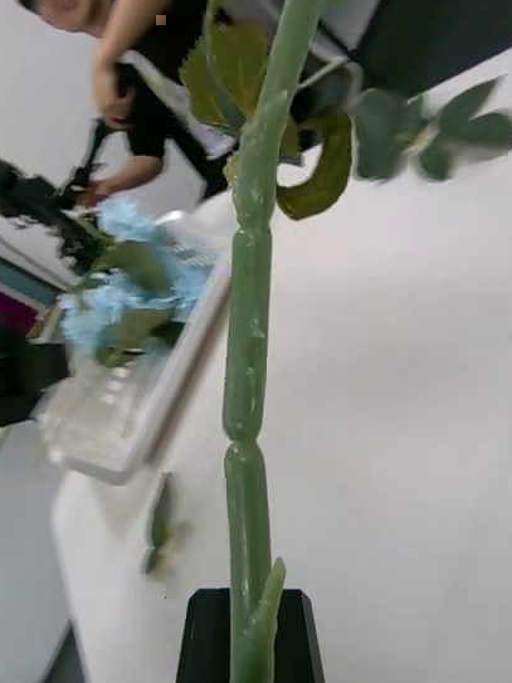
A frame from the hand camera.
Operator: From this vantage point, how far off is the blue flowers at (135, 282)?
Robot: Approximately 75.5 cm.
Operator: Which is nearest the camera out of pixel (155, 522) and pixel (422, 164)?
Robot: Pixel (422, 164), I think.
Operator: Length of the straight line joining pixel (383, 425) and the blue flowers at (135, 282)?
Robot: Somewhere around 51.1 cm.
Operator: Tell me the distance between pixel (449, 546) and pixel (418, 584).
Robot: Just about 2.8 cm.
Operator: Depth reading at pixel (449, 546)?
Robot: About 26.8 cm.
